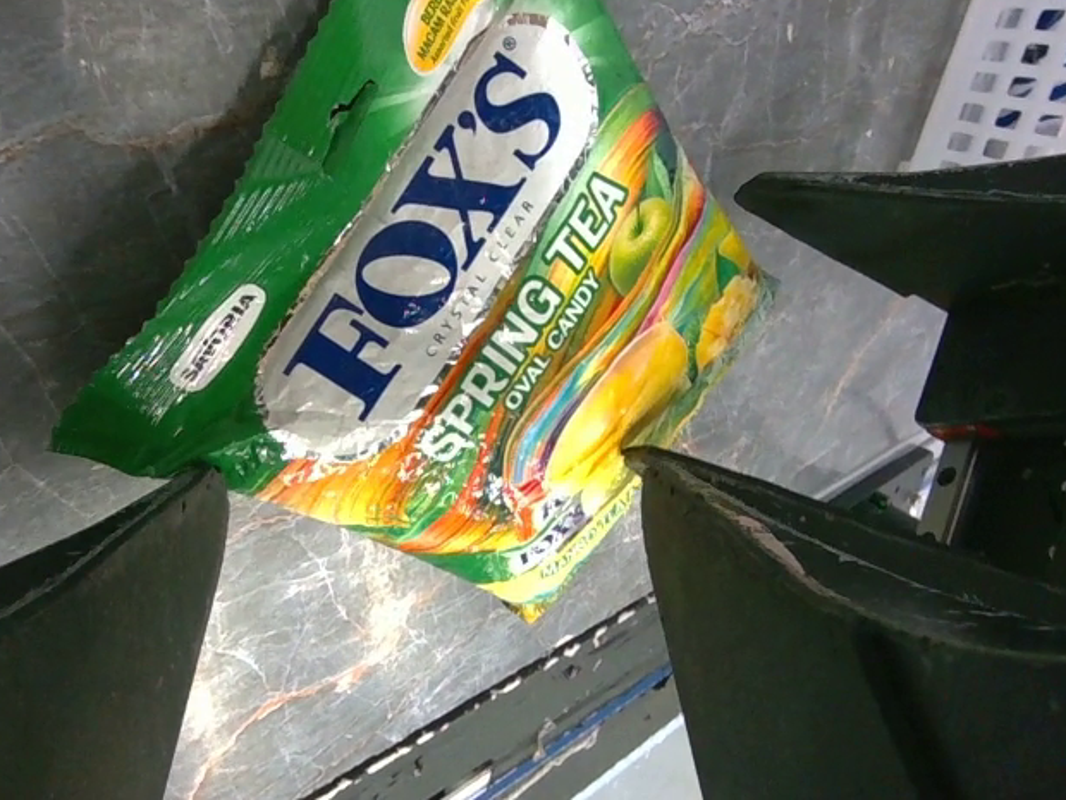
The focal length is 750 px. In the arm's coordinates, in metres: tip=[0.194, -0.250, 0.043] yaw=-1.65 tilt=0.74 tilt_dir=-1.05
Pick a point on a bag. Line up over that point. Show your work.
Bag: at (466, 300)
Going straight down, the gripper lands at: (401, 460)
Gap right in the image: about 0.018 m
Gap up in the image: about 0.031 m
Image right, in the arm's axes = (cos(yaw), sin(yaw)) = (cos(-1.65), sin(-1.65)) = (-0.079, -0.997)
Image up, in the arm's axes = (-sin(yaw), cos(yaw)) = (0.997, -0.079)
Move = gap right * image right + gap up * image up = 0.018 * (-0.079, -0.997) + 0.031 * (0.997, -0.079) = (0.029, -0.020) m
Target = tip + move = (0.194, -0.250) + (0.029, -0.020) = (0.223, -0.270) m
Length of the move = sqrt(0.029^2 + (-0.020)^2) = 0.035 m
Lined up to begin with (within 0.02 m)? 0.035 >= 0.02, so no
